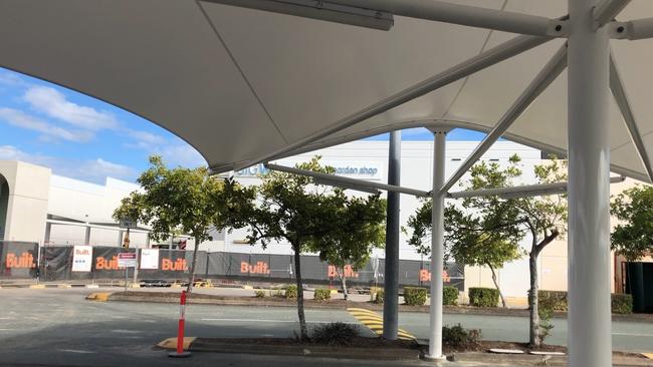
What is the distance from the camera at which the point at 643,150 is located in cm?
723

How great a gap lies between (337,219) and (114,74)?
22.0ft

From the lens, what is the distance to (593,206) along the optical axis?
3.91m

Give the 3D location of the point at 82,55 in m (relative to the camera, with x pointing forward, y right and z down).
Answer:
(6.85, -2.93, -1.54)

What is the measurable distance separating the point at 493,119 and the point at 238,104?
189 inches

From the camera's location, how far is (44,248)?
31.7m

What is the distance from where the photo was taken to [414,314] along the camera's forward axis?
23.4 meters

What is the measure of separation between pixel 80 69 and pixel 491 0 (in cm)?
503

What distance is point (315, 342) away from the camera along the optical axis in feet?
41.1

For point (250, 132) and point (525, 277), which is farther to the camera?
point (525, 277)

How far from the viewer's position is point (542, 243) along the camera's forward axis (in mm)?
13961

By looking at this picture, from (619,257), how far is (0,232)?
3657 centimetres

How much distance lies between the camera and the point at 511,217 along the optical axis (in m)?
14.3

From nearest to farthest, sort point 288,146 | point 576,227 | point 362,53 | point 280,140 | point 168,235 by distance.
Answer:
point 576,227 < point 362,53 < point 288,146 < point 280,140 < point 168,235

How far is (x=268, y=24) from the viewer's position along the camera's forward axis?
648cm

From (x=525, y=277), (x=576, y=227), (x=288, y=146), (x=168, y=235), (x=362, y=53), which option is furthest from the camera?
(x=525, y=277)

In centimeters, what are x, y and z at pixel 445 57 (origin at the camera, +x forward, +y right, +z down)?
(757, 158, -167)

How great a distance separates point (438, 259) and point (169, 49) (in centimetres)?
692

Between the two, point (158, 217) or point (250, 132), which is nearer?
point (250, 132)

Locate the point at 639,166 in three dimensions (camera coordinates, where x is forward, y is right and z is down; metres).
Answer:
(10.99, 6.04, -0.32)

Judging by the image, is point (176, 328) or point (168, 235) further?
point (168, 235)

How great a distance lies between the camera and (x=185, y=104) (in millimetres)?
9016

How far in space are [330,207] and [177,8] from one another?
773 centimetres
